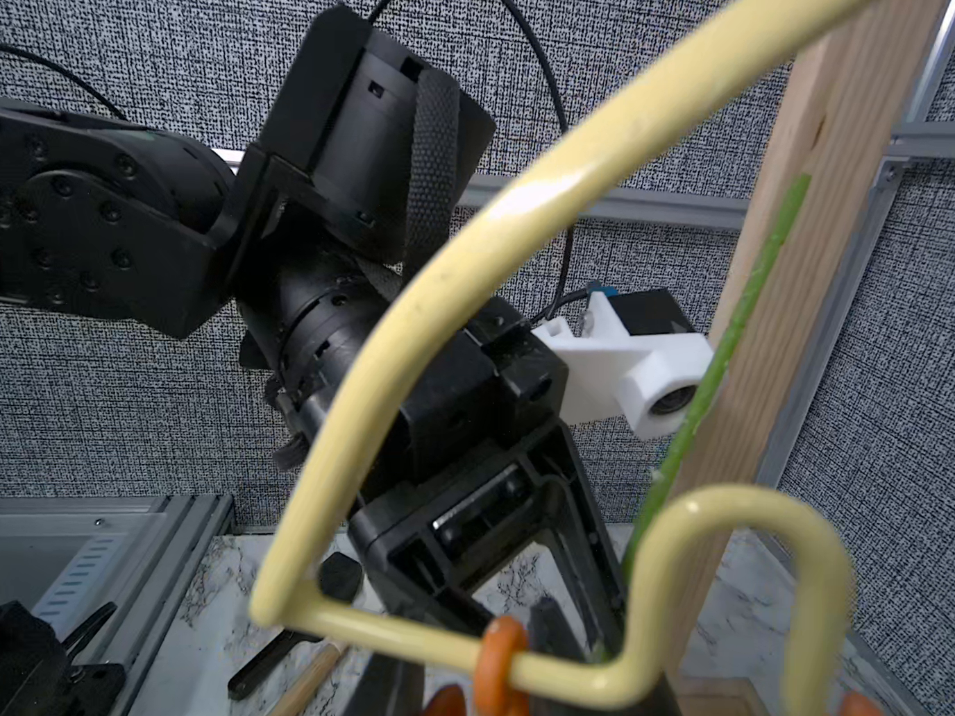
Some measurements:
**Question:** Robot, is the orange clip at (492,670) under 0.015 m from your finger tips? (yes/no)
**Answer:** No.

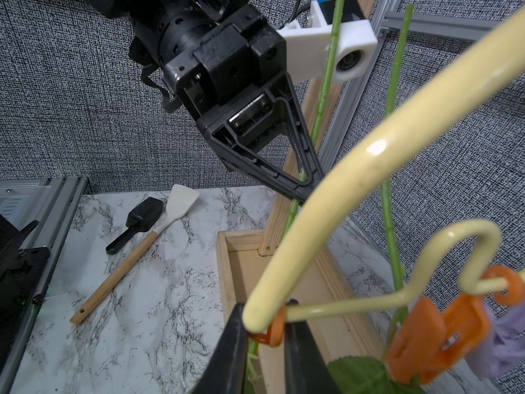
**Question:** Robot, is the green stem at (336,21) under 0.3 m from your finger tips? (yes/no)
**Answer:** Yes.

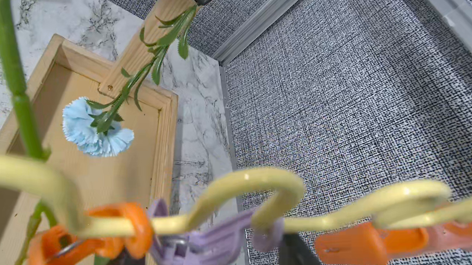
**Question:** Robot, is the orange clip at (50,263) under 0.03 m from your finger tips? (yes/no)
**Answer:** No.

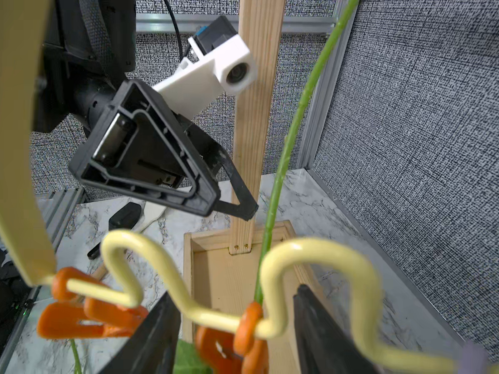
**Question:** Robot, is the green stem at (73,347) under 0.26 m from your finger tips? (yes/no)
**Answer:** No.

